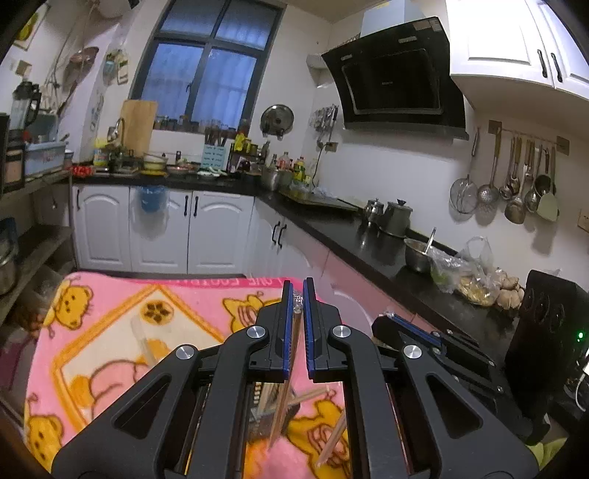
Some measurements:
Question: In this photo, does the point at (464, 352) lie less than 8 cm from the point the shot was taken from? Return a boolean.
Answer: false

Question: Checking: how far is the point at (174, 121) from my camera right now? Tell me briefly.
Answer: That's 151.8 cm.

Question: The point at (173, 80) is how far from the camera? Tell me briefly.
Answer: 142.7 cm.

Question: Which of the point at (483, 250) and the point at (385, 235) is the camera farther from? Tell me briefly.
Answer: The point at (385, 235).

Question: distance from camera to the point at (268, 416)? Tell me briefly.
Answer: Somewhere near 21.7 cm.

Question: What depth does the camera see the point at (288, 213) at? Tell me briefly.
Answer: 104.4 cm or so.

